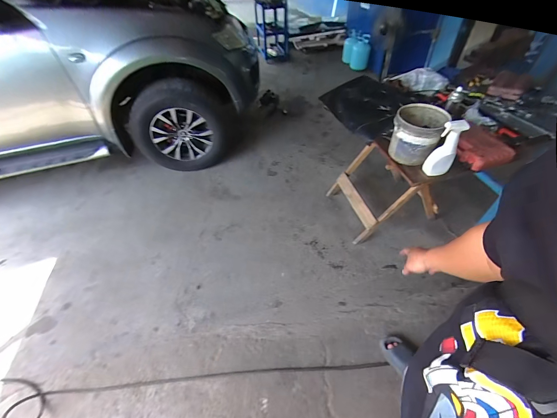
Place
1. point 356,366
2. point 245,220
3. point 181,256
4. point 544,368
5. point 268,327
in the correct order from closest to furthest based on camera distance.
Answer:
point 544,368, point 356,366, point 268,327, point 181,256, point 245,220

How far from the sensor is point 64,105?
1.581 metres

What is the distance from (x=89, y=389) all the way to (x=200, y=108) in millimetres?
1648

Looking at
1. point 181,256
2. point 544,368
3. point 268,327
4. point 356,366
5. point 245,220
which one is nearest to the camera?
point 544,368

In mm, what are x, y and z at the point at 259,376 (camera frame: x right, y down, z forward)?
(-91, 802, 1214)

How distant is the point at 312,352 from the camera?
1293 mm

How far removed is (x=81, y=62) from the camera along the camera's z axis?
53.43 inches

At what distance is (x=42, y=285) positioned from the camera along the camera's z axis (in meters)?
1.529

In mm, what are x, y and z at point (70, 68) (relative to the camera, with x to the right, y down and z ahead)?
(-1118, -756, 1361)

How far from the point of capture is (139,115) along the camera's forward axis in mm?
1638

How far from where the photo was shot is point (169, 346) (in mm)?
1342

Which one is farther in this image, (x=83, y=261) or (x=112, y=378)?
(x=83, y=261)

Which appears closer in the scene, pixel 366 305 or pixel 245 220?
pixel 366 305

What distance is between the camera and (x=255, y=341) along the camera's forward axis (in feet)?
4.360

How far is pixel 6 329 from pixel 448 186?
2.672m

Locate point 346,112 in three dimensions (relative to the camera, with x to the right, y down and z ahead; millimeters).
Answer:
(378, -537, 1410)

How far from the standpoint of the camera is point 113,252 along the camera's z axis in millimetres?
1752

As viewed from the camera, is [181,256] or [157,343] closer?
[157,343]

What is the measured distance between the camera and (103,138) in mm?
1700

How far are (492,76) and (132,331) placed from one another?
250.8 centimetres

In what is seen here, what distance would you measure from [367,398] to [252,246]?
0.984 m

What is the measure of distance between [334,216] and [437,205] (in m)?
0.668

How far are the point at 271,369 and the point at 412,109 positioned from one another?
4.432ft
